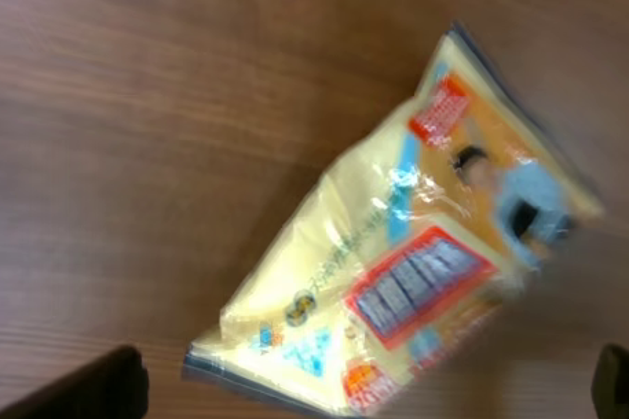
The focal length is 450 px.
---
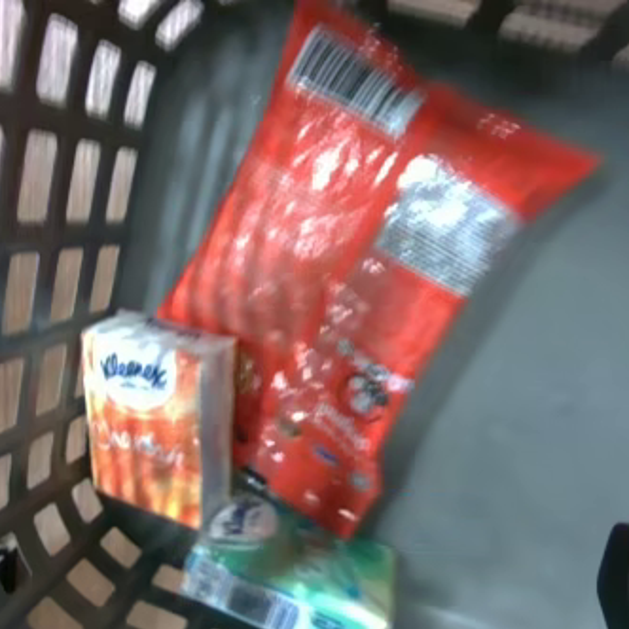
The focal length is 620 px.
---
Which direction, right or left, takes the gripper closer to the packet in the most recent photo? left
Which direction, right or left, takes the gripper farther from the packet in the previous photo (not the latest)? left
